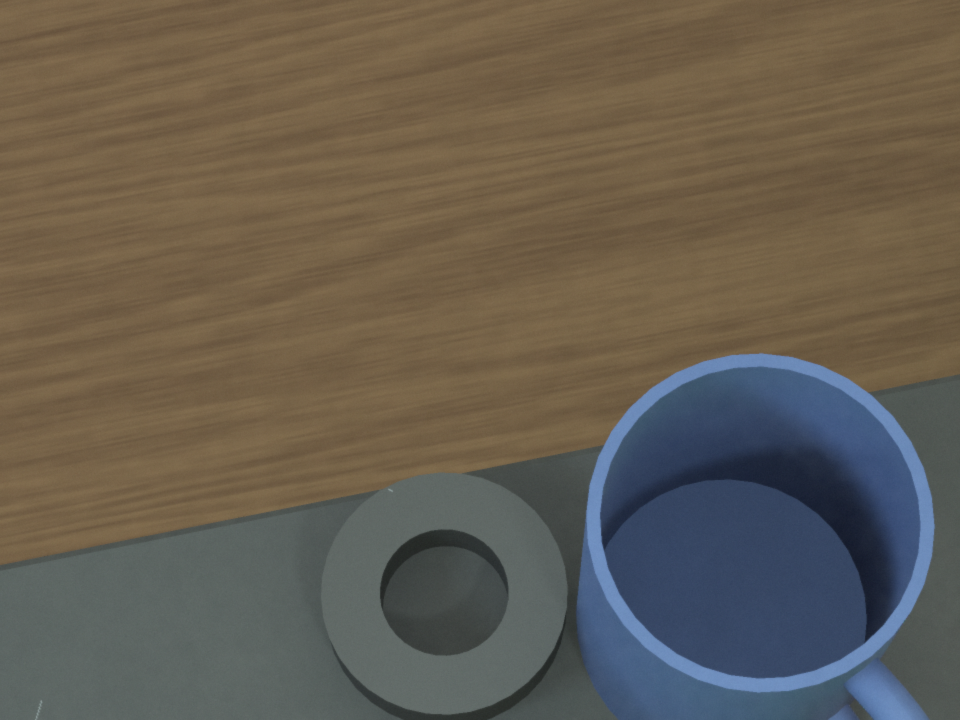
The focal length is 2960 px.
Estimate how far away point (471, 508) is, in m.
0.741
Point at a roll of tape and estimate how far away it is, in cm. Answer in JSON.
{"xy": [413, 531], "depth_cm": 73.9}
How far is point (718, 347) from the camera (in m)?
1.586
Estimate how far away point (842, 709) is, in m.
0.714
